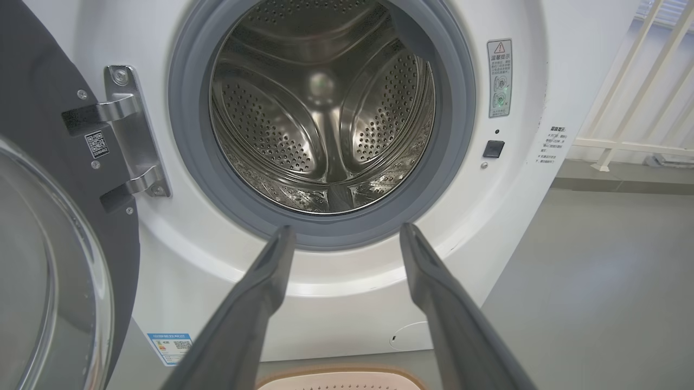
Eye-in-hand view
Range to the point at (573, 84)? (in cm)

27.1

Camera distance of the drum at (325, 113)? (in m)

0.610

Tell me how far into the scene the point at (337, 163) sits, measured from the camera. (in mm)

667

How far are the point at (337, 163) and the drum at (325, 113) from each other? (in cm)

12.8

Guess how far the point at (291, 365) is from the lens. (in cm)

48.3

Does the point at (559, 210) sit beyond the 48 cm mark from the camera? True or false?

true

